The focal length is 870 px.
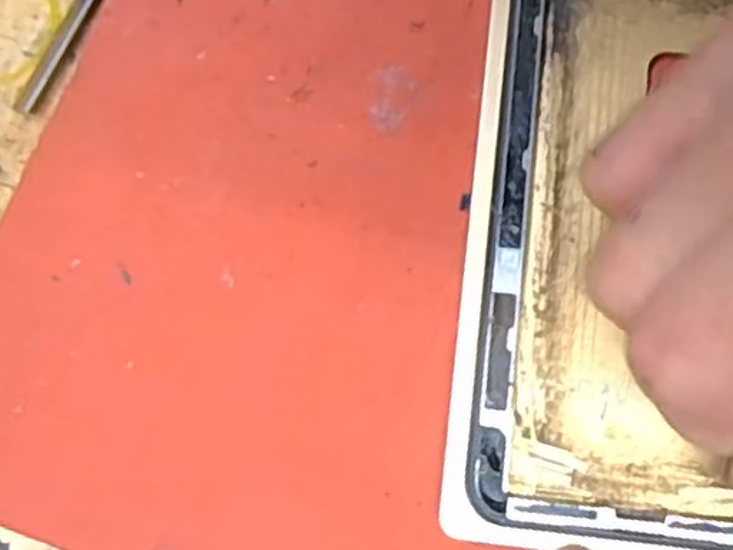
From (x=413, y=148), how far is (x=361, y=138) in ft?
0.04

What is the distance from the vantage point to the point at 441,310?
0.20m

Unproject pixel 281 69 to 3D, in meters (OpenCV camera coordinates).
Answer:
(-0.021, -0.052, 0.220)

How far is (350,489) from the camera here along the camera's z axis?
0.20 meters

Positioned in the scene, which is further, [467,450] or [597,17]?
[597,17]

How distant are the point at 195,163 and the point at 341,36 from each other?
49mm

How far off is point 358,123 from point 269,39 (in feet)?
0.11

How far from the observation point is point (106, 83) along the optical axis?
0.22m

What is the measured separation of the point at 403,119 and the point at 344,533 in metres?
0.10

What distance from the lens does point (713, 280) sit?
0.14 m

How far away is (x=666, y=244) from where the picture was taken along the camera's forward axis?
0.15 meters

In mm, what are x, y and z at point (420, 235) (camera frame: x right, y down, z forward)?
(13, -9, 208)

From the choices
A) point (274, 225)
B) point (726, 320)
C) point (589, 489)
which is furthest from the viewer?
point (274, 225)

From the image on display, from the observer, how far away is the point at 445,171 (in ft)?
0.69

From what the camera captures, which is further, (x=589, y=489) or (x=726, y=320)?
(x=589, y=489)

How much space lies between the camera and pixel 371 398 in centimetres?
20.0

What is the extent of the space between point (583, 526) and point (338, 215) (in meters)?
0.09

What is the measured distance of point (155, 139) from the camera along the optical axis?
218mm

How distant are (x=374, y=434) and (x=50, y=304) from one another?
83 millimetres

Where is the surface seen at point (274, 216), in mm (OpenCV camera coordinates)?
(-22, -14, 212)

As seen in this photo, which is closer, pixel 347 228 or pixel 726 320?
pixel 726 320

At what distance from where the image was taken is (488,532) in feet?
0.61

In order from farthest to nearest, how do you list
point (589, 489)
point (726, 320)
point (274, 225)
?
point (274, 225) → point (589, 489) → point (726, 320)
